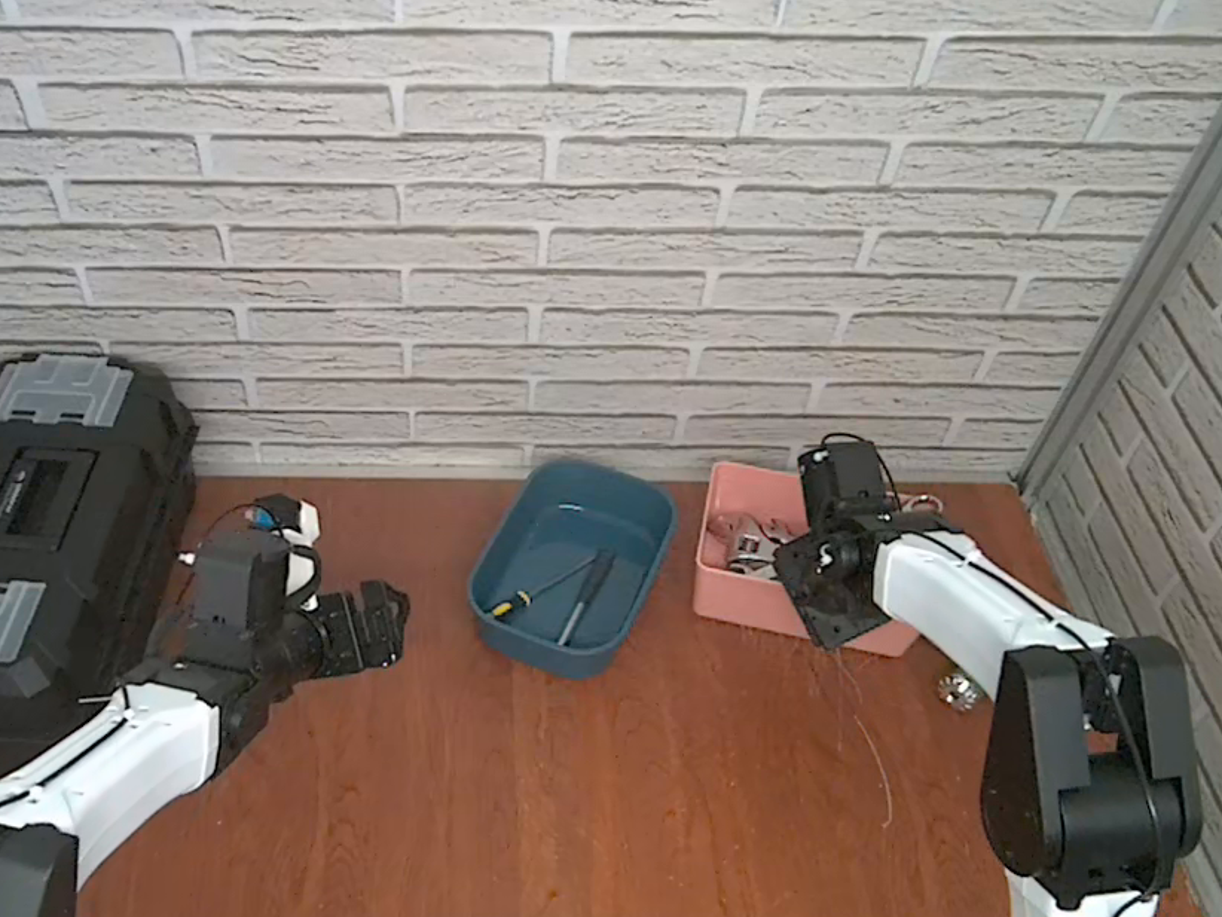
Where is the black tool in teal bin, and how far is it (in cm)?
(587, 565), 114.1 cm
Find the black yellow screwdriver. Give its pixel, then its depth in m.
(515, 599), 1.102 m
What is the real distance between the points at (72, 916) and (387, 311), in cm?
76.0
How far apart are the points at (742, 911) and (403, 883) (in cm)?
28.9
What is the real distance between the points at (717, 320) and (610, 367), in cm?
12.2
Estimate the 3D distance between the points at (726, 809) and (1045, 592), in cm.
45.2
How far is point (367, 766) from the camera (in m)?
0.994
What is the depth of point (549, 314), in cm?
110.8
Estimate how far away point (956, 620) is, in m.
0.677
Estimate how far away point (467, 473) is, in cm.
124.9
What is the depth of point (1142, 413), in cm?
108.7
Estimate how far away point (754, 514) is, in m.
1.160
